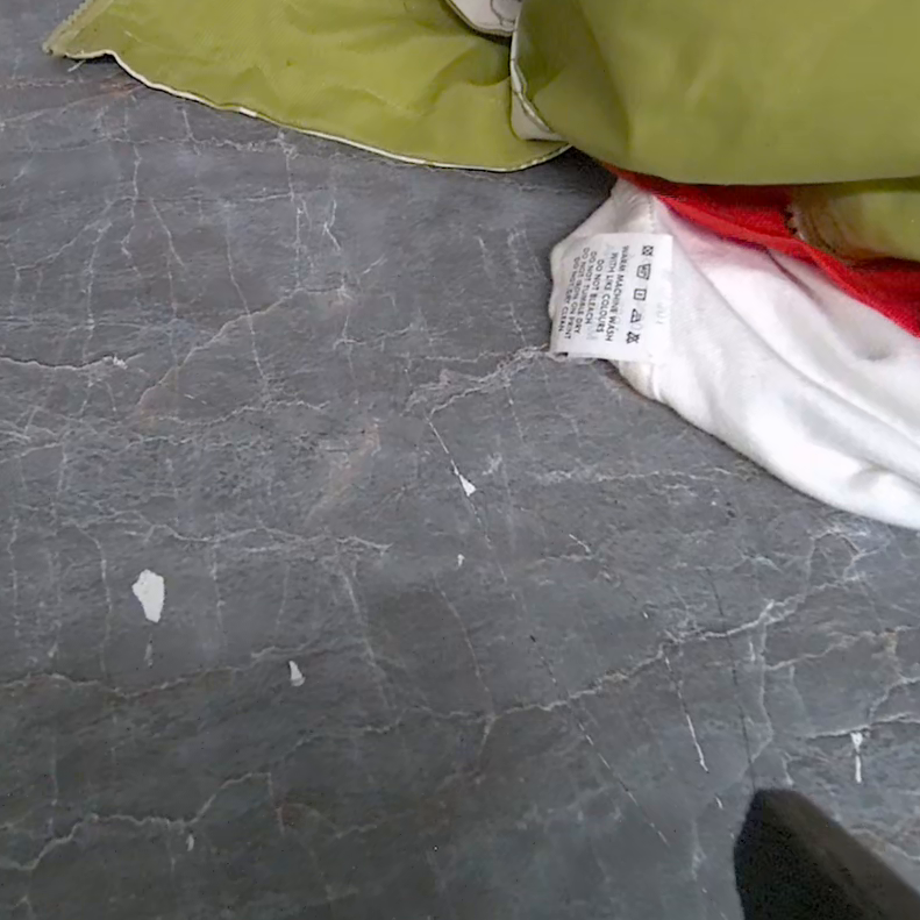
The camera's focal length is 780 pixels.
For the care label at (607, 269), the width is 0.027 m.
